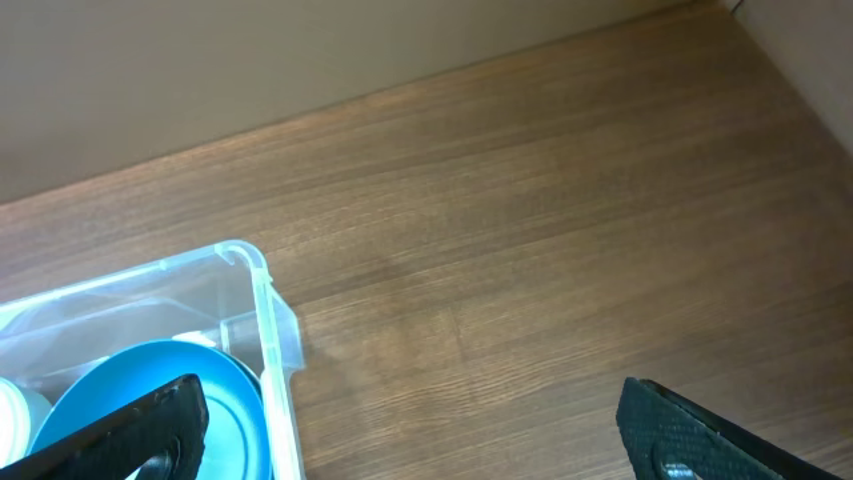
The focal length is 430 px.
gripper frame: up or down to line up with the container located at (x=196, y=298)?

Down

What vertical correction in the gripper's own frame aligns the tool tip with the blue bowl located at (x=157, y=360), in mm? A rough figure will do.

Down: 179 mm

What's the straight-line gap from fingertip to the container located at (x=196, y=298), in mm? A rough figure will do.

337 mm

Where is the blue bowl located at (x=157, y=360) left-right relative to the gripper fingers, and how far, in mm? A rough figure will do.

Left: 230 mm

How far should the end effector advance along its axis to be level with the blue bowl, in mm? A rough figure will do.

220 mm

